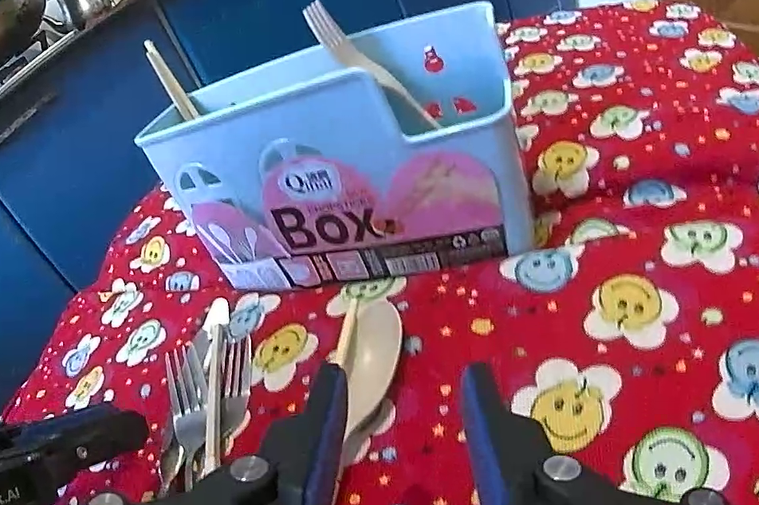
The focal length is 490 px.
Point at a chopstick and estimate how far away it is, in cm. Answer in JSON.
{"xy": [171, 83], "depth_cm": 26.1}
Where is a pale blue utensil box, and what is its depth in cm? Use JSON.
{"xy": [308, 177], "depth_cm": 21.8}
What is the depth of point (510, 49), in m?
0.401
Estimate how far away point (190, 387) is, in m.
0.226
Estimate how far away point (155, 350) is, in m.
0.272
